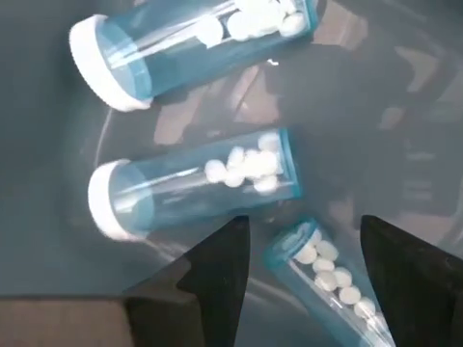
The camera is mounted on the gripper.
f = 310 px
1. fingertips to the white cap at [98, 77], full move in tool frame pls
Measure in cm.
left by 5.6 cm, then up by 5.2 cm, then back by 1.3 cm
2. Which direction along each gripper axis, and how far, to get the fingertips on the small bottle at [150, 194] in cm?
left by 4.9 cm, then up by 1.8 cm, then back by 0.9 cm
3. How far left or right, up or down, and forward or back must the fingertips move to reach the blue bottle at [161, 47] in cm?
left by 4.3 cm, then up by 6.0 cm, then back by 0.1 cm
